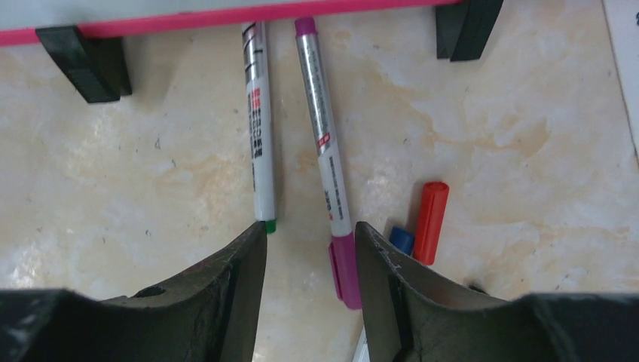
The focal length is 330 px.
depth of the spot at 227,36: 14.5 centimeters.
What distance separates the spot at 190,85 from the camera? 14.9 centimeters.
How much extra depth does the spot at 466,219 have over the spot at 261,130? 2.5 centimeters.
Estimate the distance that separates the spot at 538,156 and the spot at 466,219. 4.8 centimeters.
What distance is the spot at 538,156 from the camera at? 16.5 centimeters.
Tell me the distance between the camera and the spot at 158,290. 7.0 centimeters.
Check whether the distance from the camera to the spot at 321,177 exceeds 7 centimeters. Yep.
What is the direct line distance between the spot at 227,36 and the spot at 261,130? 4.5 centimeters.
